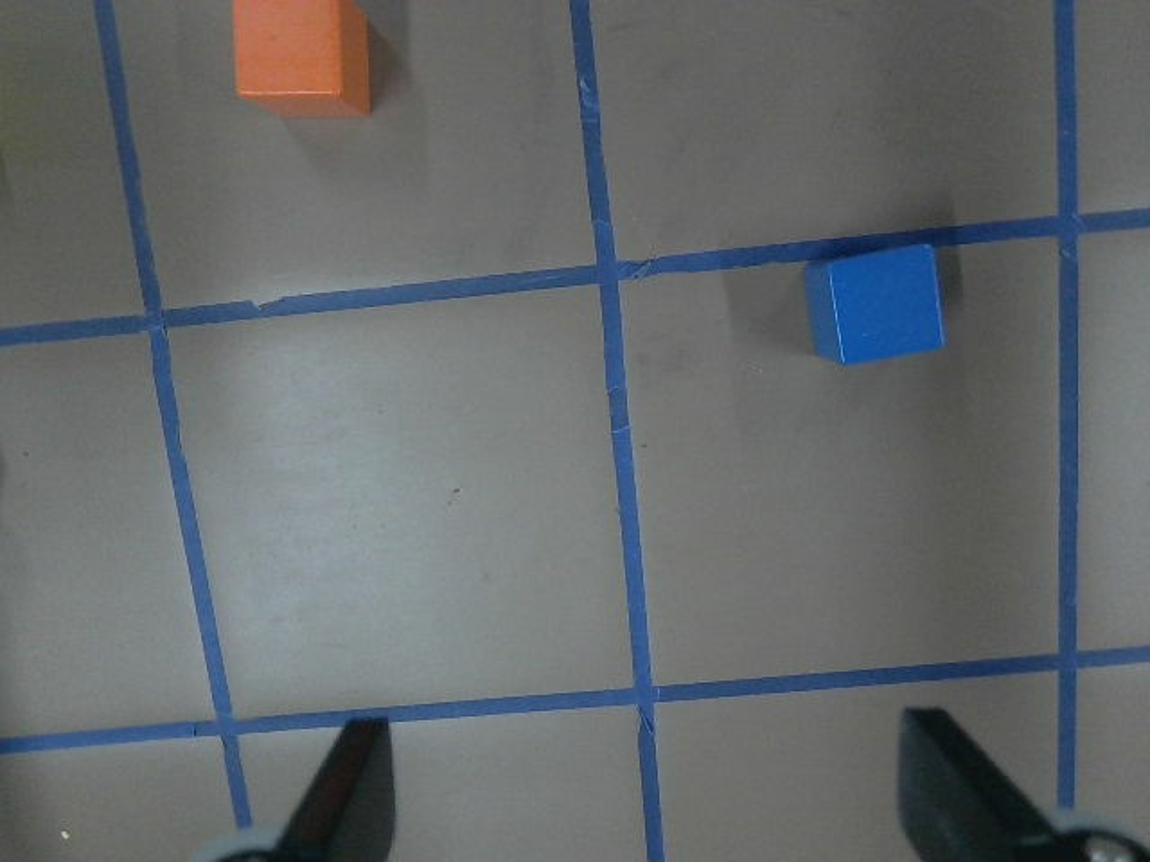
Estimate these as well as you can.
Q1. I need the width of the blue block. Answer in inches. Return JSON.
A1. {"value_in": 2.5}

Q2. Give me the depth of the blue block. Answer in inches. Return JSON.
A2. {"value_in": 15.2}

